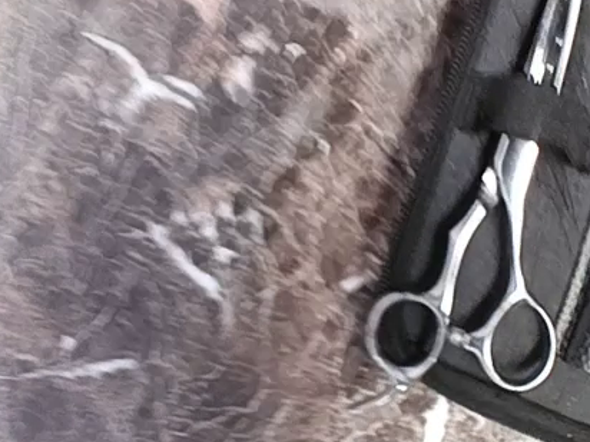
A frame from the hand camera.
Depth order question: does point x=587, y=103 come after point x=245, y=308 going away from the camera? Answer in JSON. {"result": false}
Depth order question: does point x=60, y=424 come after point x=295, y=70 going away from the camera? Answer in JSON. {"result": true}
Depth order question: does point x=358, y=246 come after point x=25, y=193 going away from the camera? Answer in JSON. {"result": false}
how about point x=384, y=186, is it farther than 40 centimetres from the camera
Answer in JSON. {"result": false}
Between point x=25, y=193 and point x=60, y=424, what's the distance in cm? Answer in JSON. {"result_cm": 11.7}
